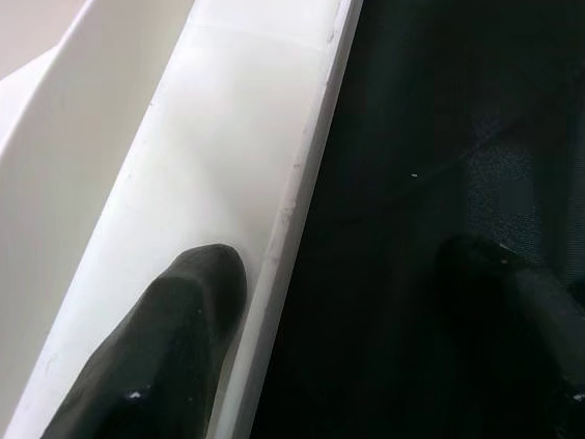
### How far does point <232, 16> lie from the point of view of this shot?
As far as I can tell, point <232, 16> is 15.5 cm from the camera.

### camera to point <217, 144> distance pls
Measured from the camera, point <217, 144> is 13.2 cm away.

### Where along the depth axis is point <180, 359>, counting from the camera?
From the lens, point <180, 359> is about 6.1 cm away.

### Estimate how far from the lens point <345, 239> is.
Measured from the camera, point <345, 239> is 11.1 cm away.

### I'd like the distance from the camera to point <443, 251>.
From the viewpoint of this photo, point <443, 251> is 10.3 cm away.

